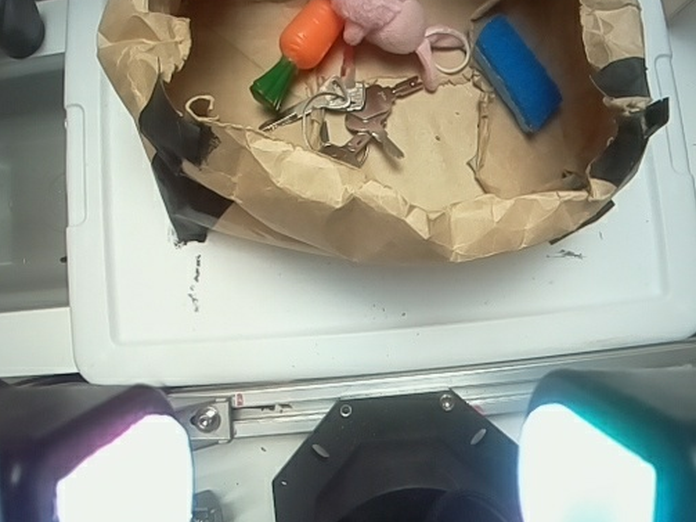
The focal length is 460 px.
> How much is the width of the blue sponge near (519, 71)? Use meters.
0.031 m.
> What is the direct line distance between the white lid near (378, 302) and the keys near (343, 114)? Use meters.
0.124 m.
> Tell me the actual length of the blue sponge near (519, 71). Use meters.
0.074 m.
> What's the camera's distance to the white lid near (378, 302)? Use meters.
0.287 m.
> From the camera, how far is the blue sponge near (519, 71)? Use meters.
0.274 m.
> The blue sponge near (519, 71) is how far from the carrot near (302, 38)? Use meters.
0.134 m.
